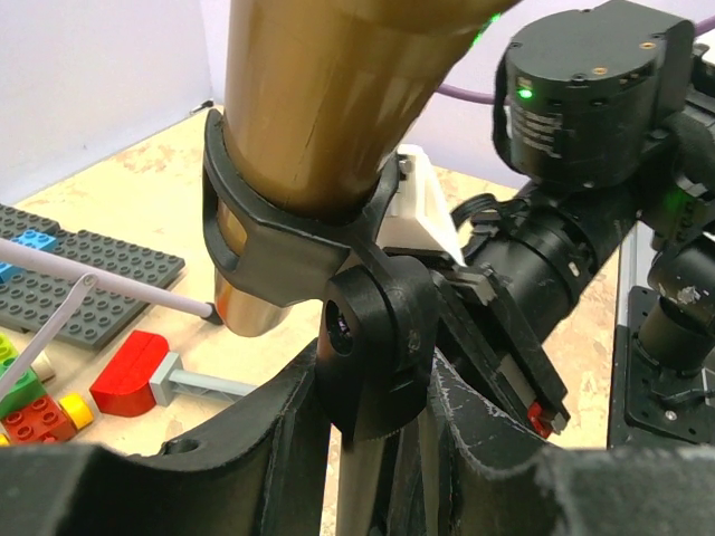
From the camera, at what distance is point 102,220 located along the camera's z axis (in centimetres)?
59.8

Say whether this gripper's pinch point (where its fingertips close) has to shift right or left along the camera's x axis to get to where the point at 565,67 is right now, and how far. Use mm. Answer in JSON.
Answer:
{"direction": "right", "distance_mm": 69}

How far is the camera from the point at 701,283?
36.5cm

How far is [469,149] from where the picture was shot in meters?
0.73

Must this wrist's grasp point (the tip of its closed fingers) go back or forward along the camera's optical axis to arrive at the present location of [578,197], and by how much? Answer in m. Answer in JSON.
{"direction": "forward", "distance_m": 0.058}

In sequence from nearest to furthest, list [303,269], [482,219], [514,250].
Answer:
[303,269]
[514,250]
[482,219]

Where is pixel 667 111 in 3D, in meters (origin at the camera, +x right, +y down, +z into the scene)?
(0.133, -0.068, 0.194)

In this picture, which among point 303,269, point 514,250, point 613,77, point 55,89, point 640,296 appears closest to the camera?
point 303,269

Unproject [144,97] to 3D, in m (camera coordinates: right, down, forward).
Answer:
(-0.329, -0.265, 0.775)

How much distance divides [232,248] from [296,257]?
2.2 centimetres

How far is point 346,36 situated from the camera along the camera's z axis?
7.6cm

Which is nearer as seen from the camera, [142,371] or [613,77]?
[613,77]

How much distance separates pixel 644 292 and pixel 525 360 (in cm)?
43.5

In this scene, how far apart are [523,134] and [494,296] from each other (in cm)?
7.0

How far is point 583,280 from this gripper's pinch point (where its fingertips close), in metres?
0.12

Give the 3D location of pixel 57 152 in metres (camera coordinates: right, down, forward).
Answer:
(-0.398, -0.154, 0.673)

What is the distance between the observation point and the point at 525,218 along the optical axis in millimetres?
211

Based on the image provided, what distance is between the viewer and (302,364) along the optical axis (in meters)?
0.12

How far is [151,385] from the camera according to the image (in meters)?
0.39

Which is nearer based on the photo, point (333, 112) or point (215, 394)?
point (333, 112)

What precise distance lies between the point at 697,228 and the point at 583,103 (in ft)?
0.35

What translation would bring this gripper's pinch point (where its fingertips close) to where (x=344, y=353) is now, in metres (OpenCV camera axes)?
(-0.008, -0.008, -0.049)

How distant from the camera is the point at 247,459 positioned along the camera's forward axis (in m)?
0.07

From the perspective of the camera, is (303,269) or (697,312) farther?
(697,312)

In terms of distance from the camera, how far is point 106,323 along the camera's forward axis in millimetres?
443

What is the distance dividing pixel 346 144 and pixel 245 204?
29 millimetres

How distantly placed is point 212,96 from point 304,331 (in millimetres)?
604
